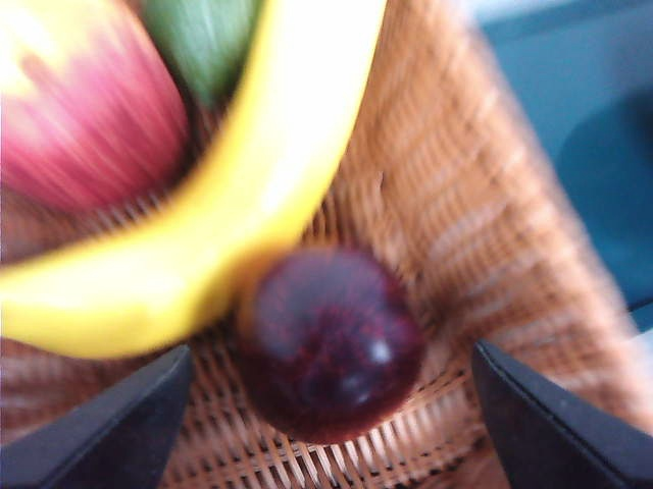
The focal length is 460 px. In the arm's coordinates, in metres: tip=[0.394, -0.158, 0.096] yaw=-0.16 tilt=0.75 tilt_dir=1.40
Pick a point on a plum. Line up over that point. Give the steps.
Plum: pixel (330, 340)
Going straight down, the gripper lands at: (337, 356)
Offset right in the picture ≈ -0.002 m
Offset up in the picture ≈ 0.003 m
Picture right, in the arm's axes = (cos(yaw), sin(yaw)) = (cos(-0.16), sin(-0.16)) = (0.987, -0.159)
Picture up, in the arm's axes = (-sin(yaw), cos(yaw)) = (0.159, 0.987)
Move = offset right × picture right + offset up × picture up = -0.002 × (0.987, -0.159) + 0.003 × (0.159, 0.987) = (-0.001, 0.003) m
New position = tip + move = (0.394, -0.158) + (-0.001, 0.003) = (0.393, -0.155) m
Length of the move = √((-0.001)² + 0.003²) = 0.003 m
Lined up before the move (within 0.02 m)? 0.003 < 0.02, so yes
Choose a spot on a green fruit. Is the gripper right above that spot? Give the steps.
Green fruit: pixel (200, 36)
Going straight down, the gripper lands at: (337, 356)
Offset right in the picture ≈ -0.047 m
Offset up in the picture ≈ 0.111 m
Picture right, in the arm's axes = (cos(yaw), sin(yaw)) = (cos(-0.16), sin(-0.16)) = (0.987, -0.159)
Picture up, in the arm's axes = (-sin(yaw), cos(yaw)) = (0.159, 0.987)
Move = offset right × picture right + offset up × picture up = -0.047 × (0.987, -0.159) + 0.111 × (0.159, 0.987) = (-0.029, 0.117) m
New position = tip + move = (0.394, -0.158) + (-0.029, 0.117) = (0.365, -0.041) m
Length of the move = √((-0.029)² + 0.117²) = 0.121 m
Lined up (within 0.02 m)? 0.121 ≥ 0.02, so no
